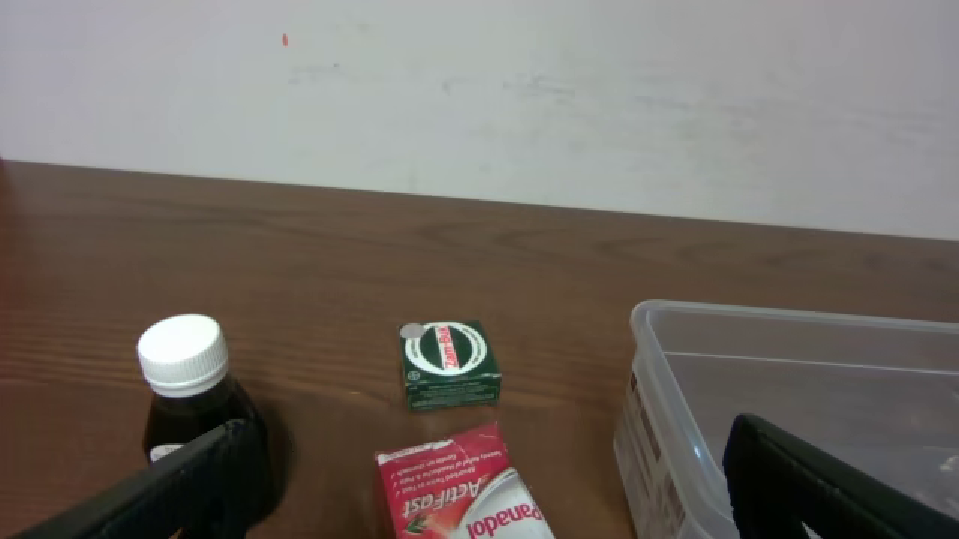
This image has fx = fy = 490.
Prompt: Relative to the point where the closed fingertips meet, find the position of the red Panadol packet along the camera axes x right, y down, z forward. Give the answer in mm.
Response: [-6, 72, 141]

